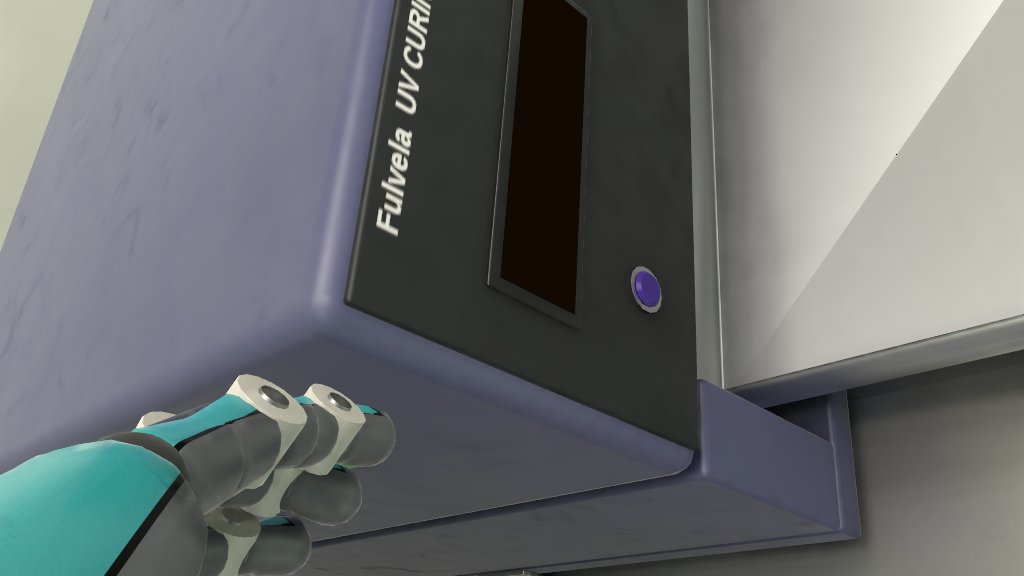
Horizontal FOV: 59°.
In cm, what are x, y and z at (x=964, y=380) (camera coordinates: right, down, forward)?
(20.4, 4.2, 41.1)

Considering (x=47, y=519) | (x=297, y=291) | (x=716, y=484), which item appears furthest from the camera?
(x=716, y=484)

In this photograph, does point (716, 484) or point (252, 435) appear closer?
point (252, 435)

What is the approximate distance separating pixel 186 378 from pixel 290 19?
13.7 cm

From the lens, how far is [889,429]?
42.8 cm

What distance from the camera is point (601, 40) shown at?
14.49 inches

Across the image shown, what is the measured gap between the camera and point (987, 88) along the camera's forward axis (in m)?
0.401

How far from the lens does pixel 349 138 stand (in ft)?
0.871

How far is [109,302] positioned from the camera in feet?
1.224

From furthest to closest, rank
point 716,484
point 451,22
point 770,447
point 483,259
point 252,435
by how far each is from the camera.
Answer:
point 770,447, point 716,484, point 451,22, point 483,259, point 252,435

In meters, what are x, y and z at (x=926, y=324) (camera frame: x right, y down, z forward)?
(0.174, 0.015, 0.382)

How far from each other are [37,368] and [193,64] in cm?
15.7

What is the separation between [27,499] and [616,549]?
419 millimetres

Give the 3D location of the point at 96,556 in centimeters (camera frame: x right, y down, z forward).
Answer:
(-3.0, 1.9, 6.5)

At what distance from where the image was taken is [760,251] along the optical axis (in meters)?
0.460

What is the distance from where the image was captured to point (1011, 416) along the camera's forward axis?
15.37 inches

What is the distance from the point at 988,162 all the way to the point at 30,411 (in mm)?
428

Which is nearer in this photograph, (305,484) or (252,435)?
(252,435)

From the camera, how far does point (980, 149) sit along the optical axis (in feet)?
1.289

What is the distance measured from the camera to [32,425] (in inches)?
15.37

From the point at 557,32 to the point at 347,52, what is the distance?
0.306 ft

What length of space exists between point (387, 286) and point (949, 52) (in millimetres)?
311

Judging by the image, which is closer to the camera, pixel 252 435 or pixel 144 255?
pixel 252 435
